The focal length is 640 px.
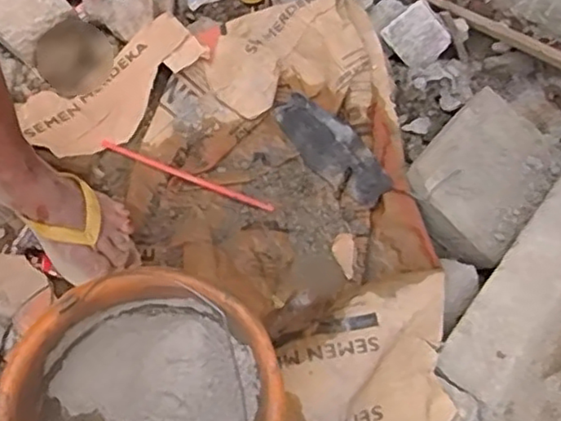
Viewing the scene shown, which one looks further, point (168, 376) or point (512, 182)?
point (512, 182)

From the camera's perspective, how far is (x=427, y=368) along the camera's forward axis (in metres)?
0.710

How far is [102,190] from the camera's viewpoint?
85.8 centimetres

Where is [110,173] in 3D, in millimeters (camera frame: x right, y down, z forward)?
(-232, -51, 871)

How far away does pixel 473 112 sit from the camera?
0.903 metres

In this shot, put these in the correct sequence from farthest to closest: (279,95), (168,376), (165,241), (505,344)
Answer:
1. (279,95)
2. (165,241)
3. (505,344)
4. (168,376)

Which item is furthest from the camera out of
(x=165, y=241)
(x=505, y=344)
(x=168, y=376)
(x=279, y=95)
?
(x=279, y=95)

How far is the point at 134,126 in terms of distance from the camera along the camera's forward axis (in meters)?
0.889

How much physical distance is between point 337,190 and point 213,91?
0.754ft

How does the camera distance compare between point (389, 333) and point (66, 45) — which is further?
point (66, 45)

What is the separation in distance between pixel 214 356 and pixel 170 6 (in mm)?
605

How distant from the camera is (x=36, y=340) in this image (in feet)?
1.970

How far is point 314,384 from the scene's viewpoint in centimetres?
73.6

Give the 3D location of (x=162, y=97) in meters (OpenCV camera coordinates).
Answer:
(-0.169, -0.162, 0.910)

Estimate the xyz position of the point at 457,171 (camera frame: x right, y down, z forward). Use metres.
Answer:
(0.237, -0.052, 0.859)

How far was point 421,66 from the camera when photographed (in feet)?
3.188

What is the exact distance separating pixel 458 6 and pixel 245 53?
34.4cm

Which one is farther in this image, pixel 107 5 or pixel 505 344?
pixel 107 5

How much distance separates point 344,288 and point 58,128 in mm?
455

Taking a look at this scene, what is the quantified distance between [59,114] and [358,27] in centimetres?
45.4

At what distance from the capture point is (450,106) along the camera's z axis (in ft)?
3.281

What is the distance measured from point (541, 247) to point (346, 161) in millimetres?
271

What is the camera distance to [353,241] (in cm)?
87.8
